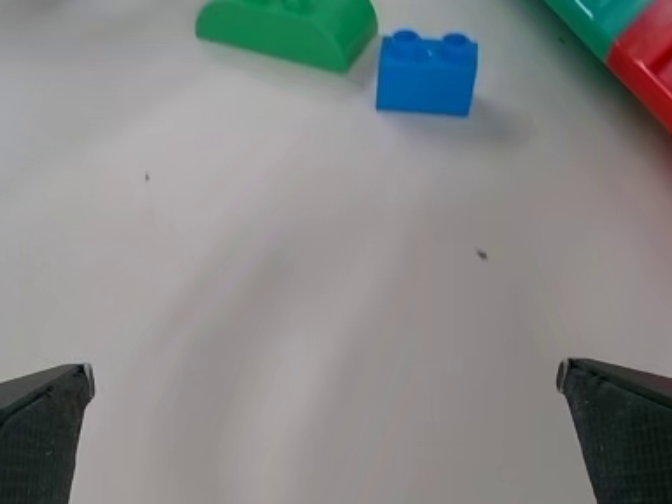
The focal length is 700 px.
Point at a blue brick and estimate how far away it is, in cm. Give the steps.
Position in the image: (426, 69)
Opposite edges: (379, 69), (475, 77)
Size in pixels = √((475 − 379)² + (77 − 69)²) = 96 px
Actual size ≈ 3.1 cm
Distance = focal length × actual size / size in pixels = 700 × 3.1 / 96 = 22.6 cm
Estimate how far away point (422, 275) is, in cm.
20.3
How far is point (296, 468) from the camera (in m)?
0.17
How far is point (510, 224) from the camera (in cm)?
21.2
